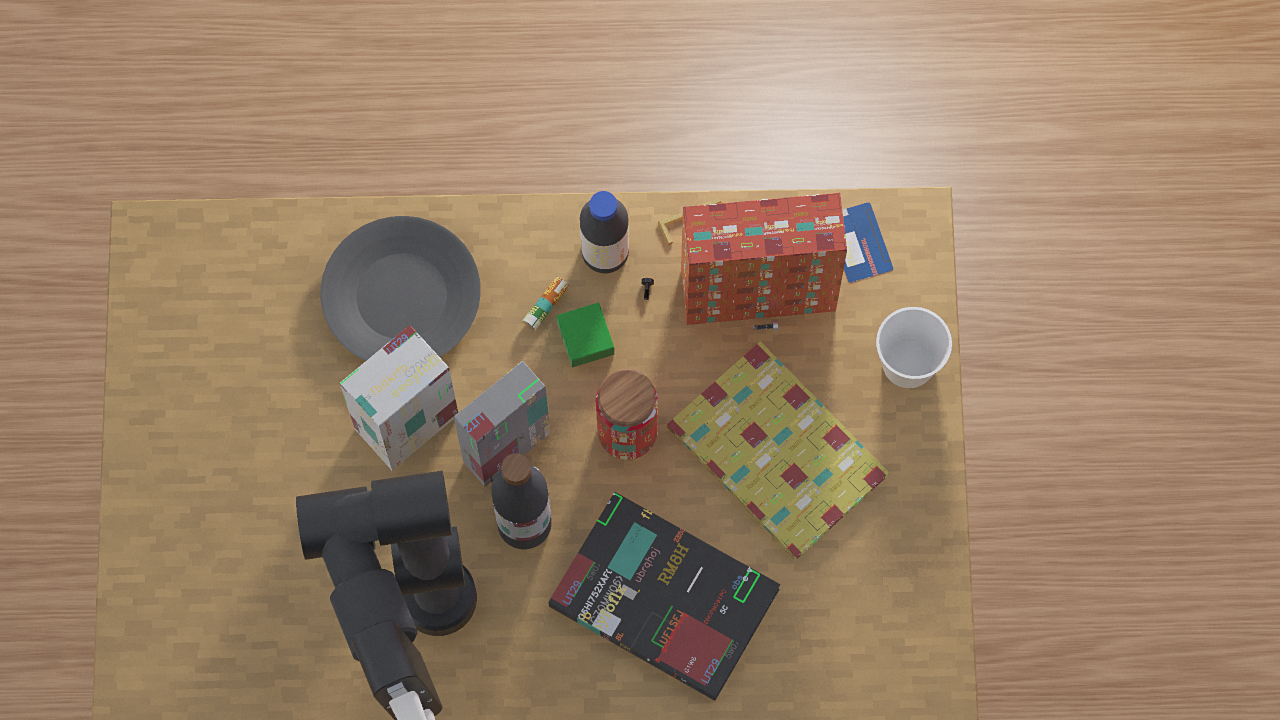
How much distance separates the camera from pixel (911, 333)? 3.42 m.
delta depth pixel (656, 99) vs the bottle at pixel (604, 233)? 1.04 m.
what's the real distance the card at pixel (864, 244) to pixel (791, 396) 0.20 m.
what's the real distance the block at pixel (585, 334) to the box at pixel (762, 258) 0.26 m.
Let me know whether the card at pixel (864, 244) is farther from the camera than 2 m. Yes.
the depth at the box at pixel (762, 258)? 3.25 m.
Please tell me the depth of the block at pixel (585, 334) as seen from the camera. 3.41 m.
